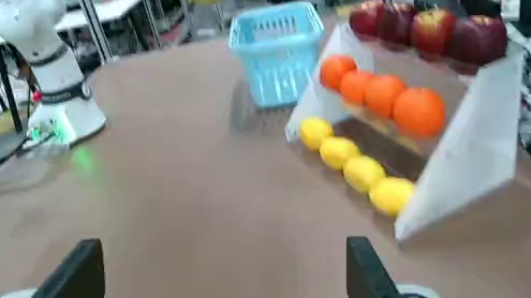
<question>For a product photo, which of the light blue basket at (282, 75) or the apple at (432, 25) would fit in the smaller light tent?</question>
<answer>the apple</answer>
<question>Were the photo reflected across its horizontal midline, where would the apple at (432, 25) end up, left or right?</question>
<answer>right</answer>
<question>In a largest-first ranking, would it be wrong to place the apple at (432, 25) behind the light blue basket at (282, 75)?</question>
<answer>no</answer>
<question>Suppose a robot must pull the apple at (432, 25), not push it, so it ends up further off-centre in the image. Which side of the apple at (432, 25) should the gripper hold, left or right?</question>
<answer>right</answer>
